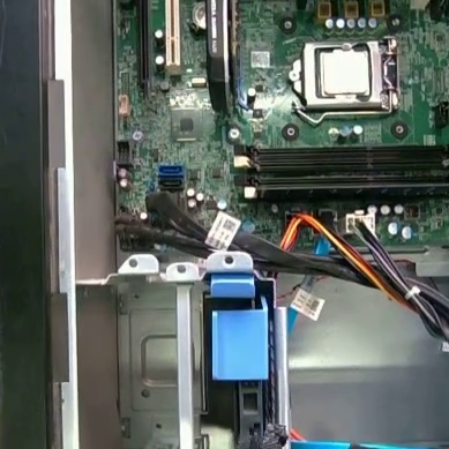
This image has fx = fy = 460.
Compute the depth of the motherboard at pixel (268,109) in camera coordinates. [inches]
Approximately 12.4in
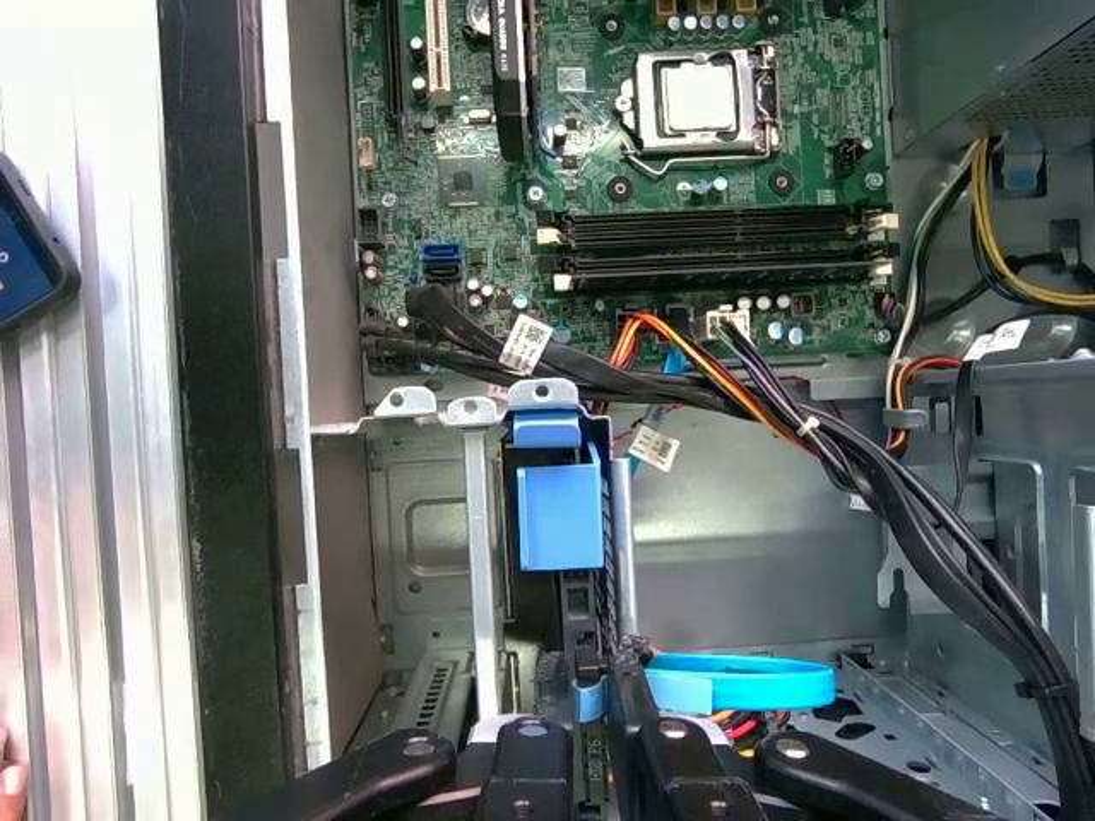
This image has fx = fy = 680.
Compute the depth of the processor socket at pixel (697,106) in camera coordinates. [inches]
Approximately 12.1in
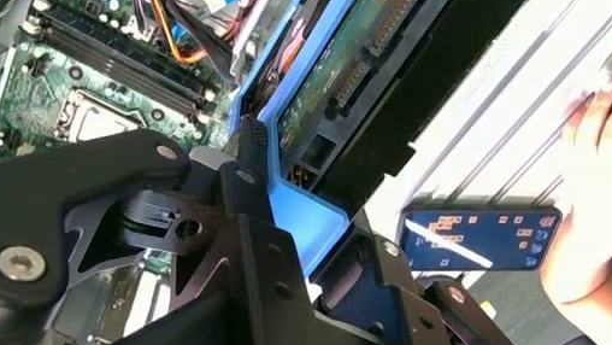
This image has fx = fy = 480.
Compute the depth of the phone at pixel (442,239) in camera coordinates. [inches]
Approximately 19.4in
